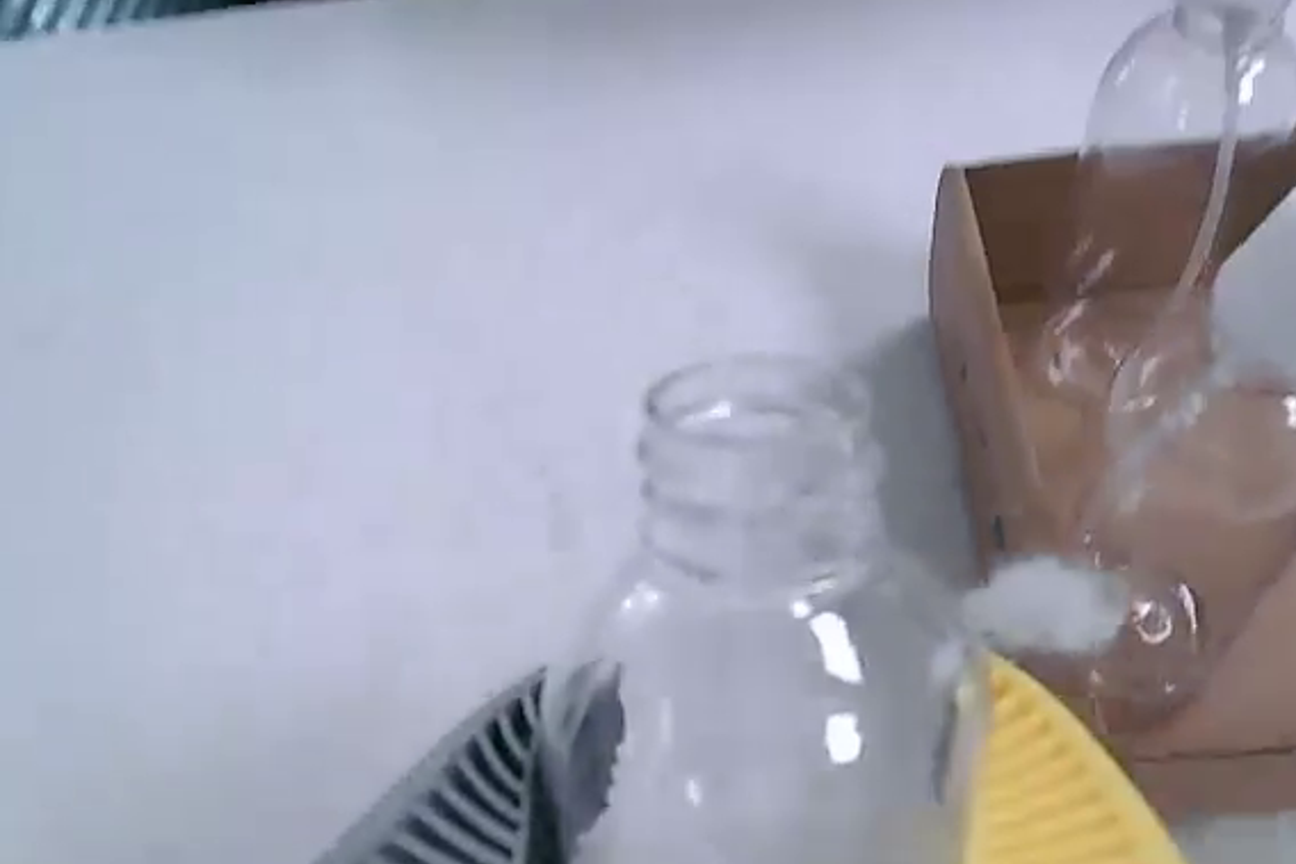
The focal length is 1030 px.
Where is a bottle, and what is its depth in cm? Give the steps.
Pixel: (754, 721)
Edge pixels: (544, 710), (959, 710)
Size in pixels = 959 - 544 = 415 px
Physical size ≈ 5.3 cm
Depth = focal length · physical size / size in pixels = 1030 · 5.3 / 415 = 13.2 cm
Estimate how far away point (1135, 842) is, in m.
0.117
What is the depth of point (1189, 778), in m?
0.219
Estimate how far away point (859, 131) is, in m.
0.363
